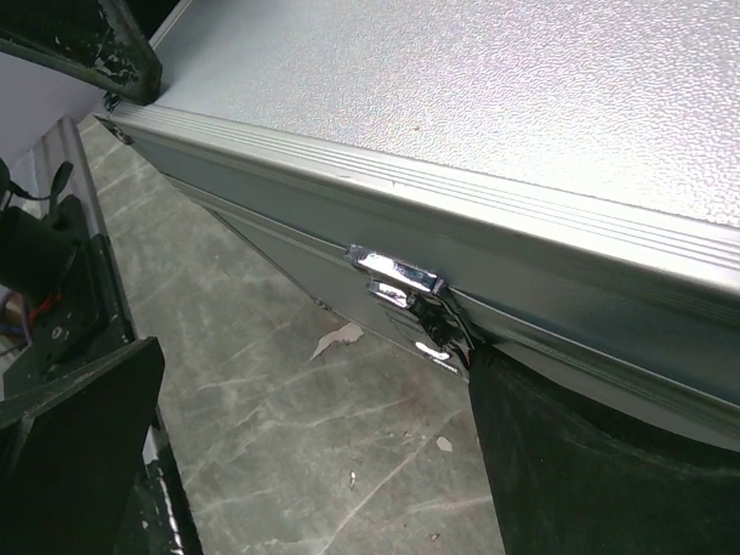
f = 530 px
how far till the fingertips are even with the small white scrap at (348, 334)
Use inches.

Roughly 3.3 inches.

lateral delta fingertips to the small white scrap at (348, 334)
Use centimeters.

Right by 1.5 centimeters.

